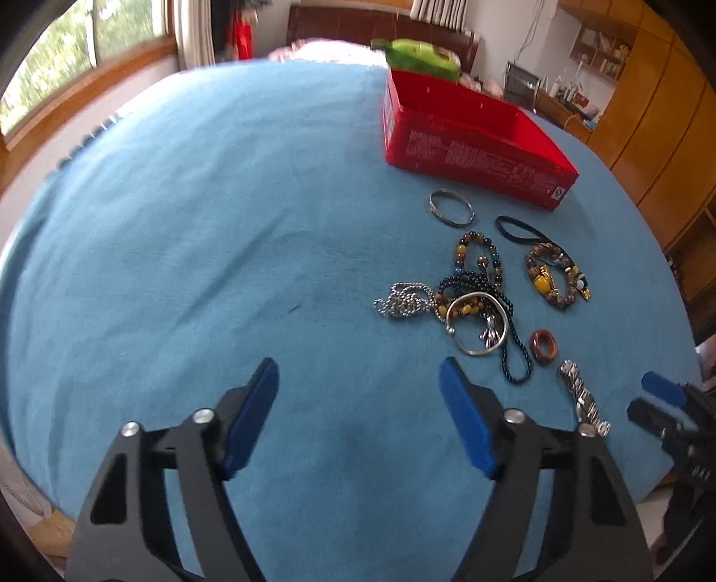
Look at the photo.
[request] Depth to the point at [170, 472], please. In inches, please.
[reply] 4.4
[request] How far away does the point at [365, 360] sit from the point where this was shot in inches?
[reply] 6.6
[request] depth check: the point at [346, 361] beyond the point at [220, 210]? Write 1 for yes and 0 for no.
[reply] 0
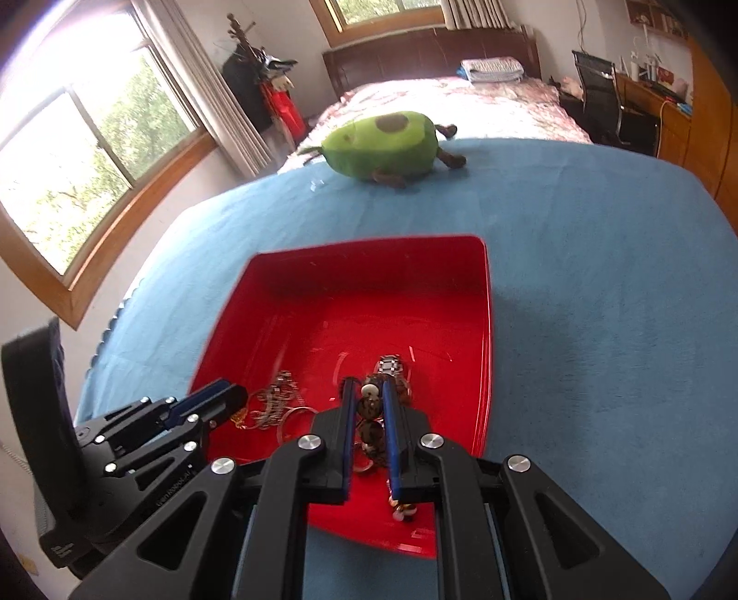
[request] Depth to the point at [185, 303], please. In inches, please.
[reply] 16.8
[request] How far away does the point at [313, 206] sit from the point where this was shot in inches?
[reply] 17.3
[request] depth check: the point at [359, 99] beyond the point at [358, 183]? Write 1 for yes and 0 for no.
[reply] 1
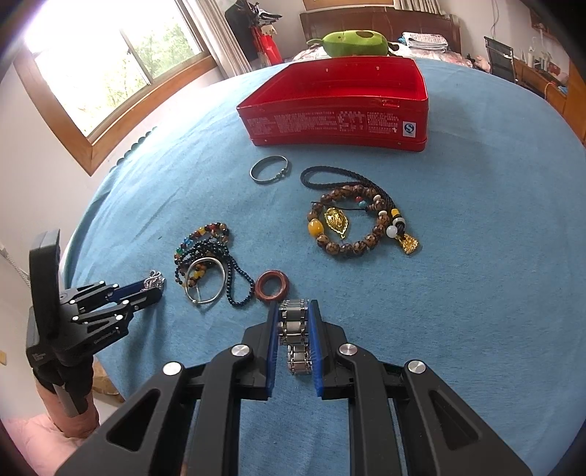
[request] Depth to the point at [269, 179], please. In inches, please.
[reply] 10.2
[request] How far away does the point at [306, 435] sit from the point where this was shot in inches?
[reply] 4.8
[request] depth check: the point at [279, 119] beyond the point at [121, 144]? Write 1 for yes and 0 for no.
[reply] 0
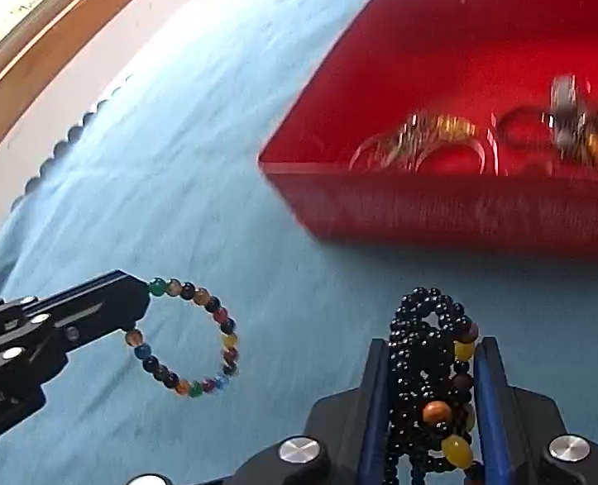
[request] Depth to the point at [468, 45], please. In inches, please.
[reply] 15.9
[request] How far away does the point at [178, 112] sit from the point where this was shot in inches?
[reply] 24.3
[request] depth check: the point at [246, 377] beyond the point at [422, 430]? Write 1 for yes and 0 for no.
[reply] 1
